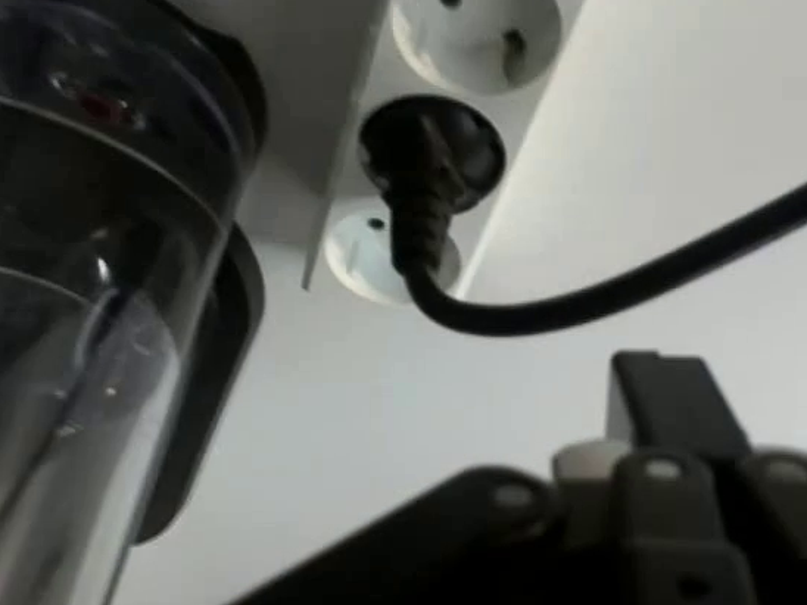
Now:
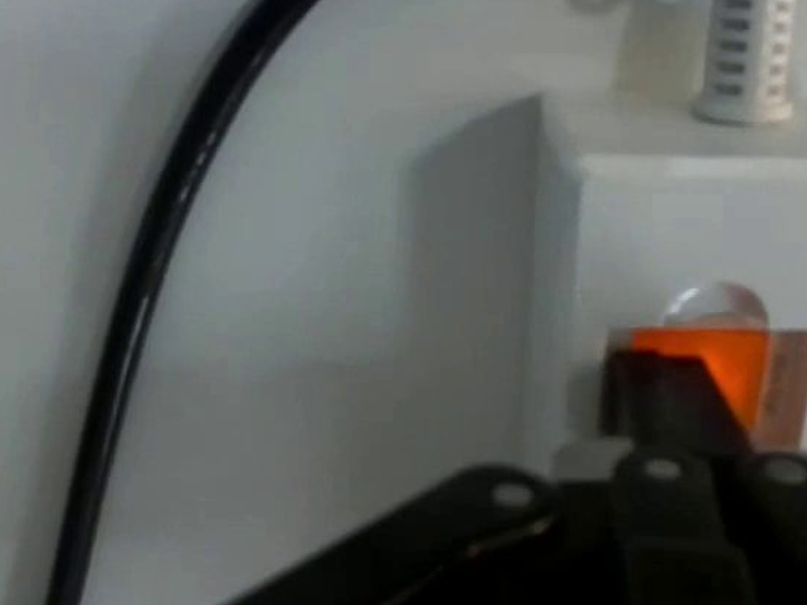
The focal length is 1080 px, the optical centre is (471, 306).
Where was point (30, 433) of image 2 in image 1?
out of view
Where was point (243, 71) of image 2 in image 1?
out of view
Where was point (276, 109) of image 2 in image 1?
out of view
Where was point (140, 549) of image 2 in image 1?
out of view
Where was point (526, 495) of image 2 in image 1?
on the gripper
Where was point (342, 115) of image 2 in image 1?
out of view
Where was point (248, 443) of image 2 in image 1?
out of view
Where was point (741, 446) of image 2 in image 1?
on the gripper
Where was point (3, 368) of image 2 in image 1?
out of view
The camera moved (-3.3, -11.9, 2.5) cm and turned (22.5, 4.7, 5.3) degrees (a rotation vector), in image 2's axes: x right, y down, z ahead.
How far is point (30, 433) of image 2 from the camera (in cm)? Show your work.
Match in image 1: out of view, so can't triangulate
Depth ≈ 21.6 cm
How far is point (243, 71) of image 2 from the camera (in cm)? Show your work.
Match in image 1: out of view, so can't triangulate
Depth ≈ 18.3 cm
